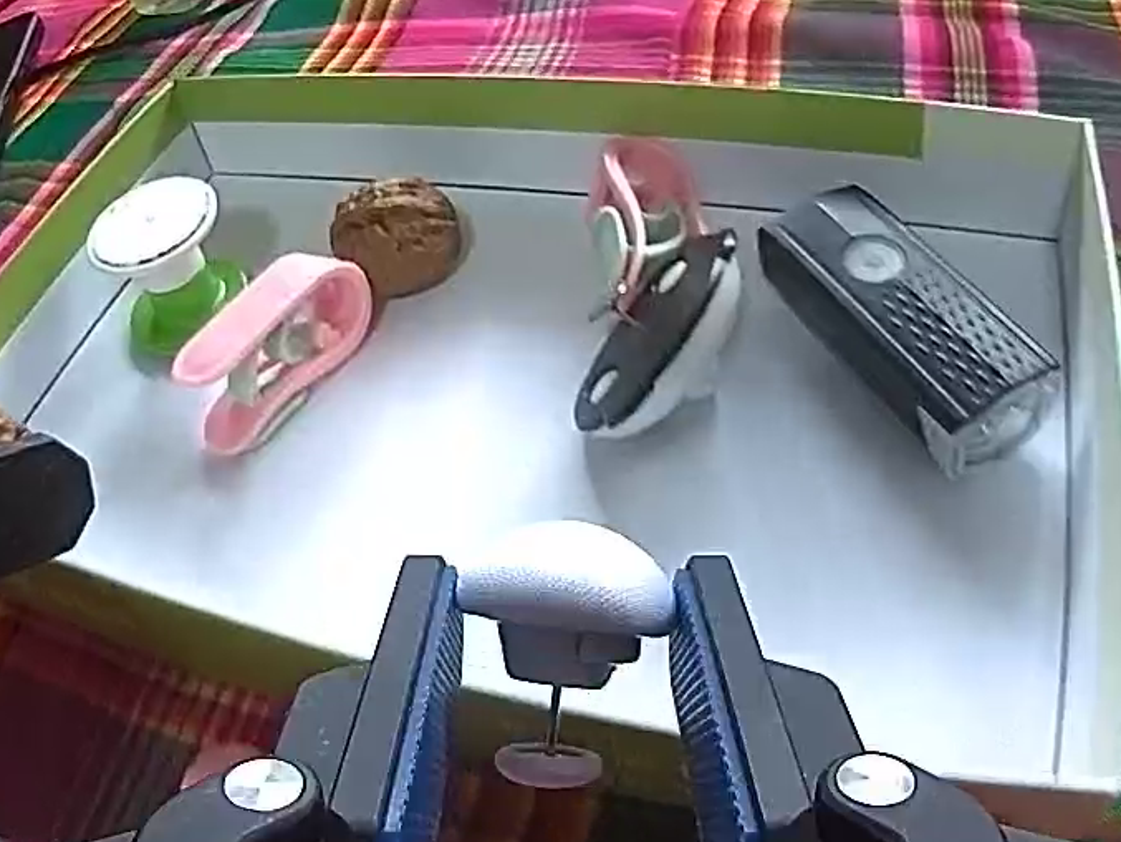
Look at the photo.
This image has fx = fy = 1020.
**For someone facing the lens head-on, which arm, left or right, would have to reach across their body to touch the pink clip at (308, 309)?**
left

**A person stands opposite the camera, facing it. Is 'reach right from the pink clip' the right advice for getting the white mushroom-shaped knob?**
no

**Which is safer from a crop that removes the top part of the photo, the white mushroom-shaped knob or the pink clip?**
the white mushroom-shaped knob

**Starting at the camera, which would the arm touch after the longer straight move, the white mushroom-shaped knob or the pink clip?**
the pink clip

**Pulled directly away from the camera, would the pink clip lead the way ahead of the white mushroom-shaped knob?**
yes

